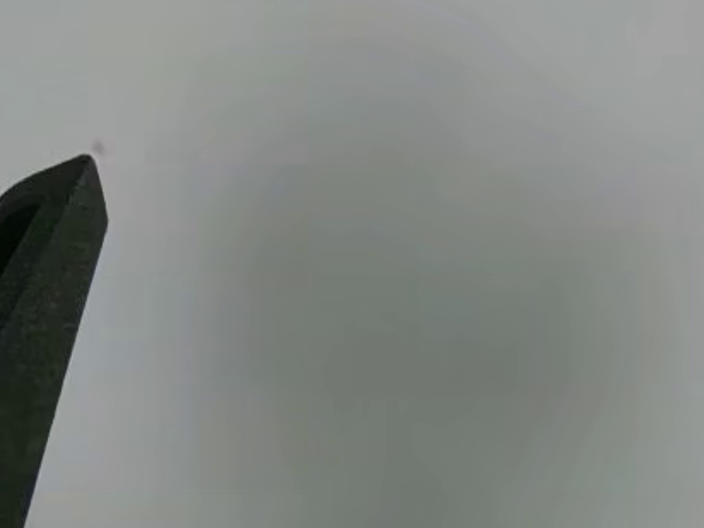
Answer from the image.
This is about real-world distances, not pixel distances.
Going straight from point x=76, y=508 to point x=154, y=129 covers 118 millimeters.
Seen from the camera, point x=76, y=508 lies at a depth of 315 millimeters.
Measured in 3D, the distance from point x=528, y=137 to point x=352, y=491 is 122 millimeters.
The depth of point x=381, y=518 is 310 millimeters.
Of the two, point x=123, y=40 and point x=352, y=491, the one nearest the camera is point x=352, y=491.
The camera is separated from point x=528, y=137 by 347 millimeters.
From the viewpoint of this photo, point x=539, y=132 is 348 millimeters away.
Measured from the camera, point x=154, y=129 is 354 millimeters away.
